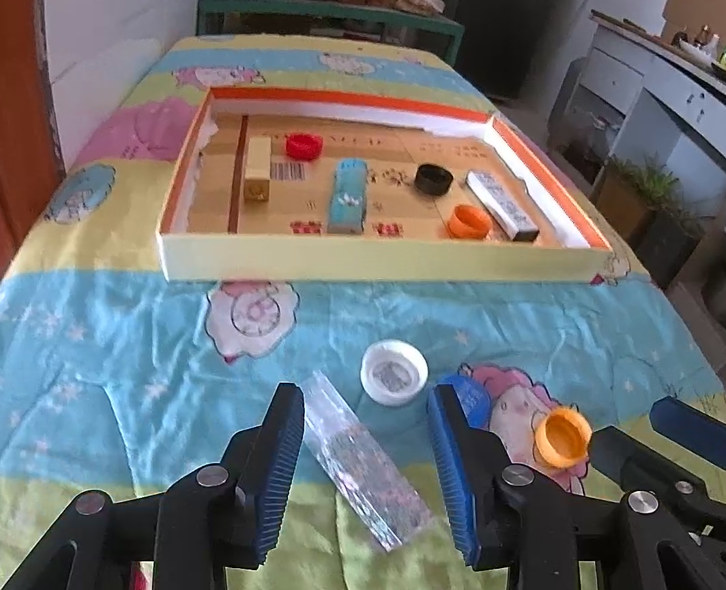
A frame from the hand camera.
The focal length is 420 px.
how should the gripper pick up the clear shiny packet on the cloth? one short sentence Grip it gently across its narrow width so the plastic doesn't crumple or slip.
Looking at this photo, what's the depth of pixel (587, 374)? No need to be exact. 0.23 meters.
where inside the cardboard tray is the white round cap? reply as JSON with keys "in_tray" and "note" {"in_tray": false, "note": "The white cap is not in the tray, it's on the cloth in front of it."}
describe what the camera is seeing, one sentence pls A black and blue gripper is over a cloth-covered surface, with small caps and blocks scattered in and around a shallow cardboard tray.
